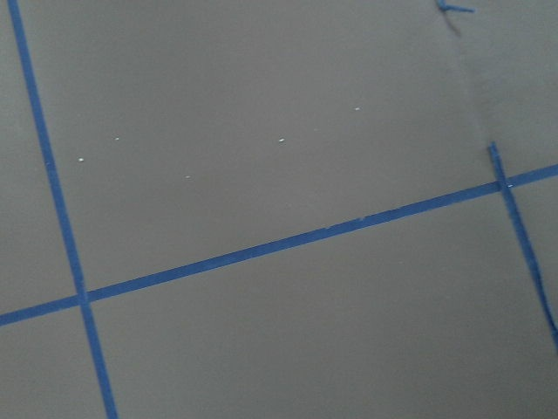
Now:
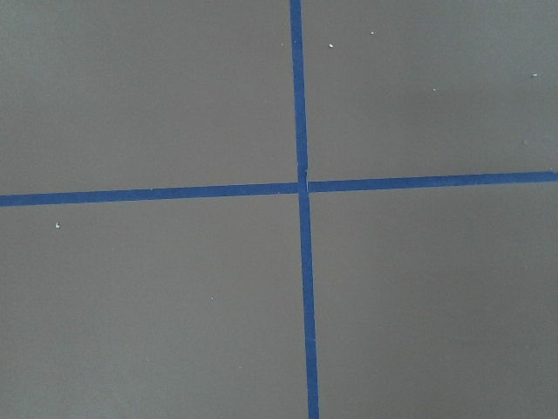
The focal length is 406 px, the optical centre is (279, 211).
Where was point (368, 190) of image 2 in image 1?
[145, 287]
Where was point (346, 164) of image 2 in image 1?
[119, 267]
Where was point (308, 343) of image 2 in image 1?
out of view
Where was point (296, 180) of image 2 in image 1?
[74, 293]
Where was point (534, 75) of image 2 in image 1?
[281, 139]
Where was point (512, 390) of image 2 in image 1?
out of view
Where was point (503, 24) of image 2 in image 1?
[240, 100]
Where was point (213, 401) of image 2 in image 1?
out of view
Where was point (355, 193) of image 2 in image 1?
[133, 293]
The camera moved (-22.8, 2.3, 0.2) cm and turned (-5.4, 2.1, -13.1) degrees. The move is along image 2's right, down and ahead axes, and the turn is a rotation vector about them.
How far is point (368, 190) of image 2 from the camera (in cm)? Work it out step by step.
Match in image 1: (145, 287)
Lens distortion: small
With the camera's turn undone = (145, 287) rotated by (5.4, -2.1, 13.1) degrees = (120, 215)
Shift in x = 120 - 368 = -248 px
Pixels from centre = 120 - 279 = -159 px
Depth = (focal length * move right - pixels from centre * move ahead) / shift = (406 * (-22.8) - (-159) * 0.2) / (-248) = (-9256.8 - (-31.8)) / (-248) = -9225 / (-248) = 37.2 cm
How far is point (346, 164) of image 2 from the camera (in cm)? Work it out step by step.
Match in image 1: (119, 267)
Lens distortion: small
With the camera's turn undone = (119, 267) rotated by (5.4, -2.1, 13.1) degrees = (98, 190)
Shift in x = 98 - 346 = -248 px
Pixels from centre = 98 - 279 = -181 px
Depth = (focal length * move right - pixels from centre * move ahead) / shift = (406 * (-22.8) - (-181) * 0.2) / (-248) = (-9256.8 - (-36.2)) / (-248) = -9220.6 / (-248) = 37.2 cm
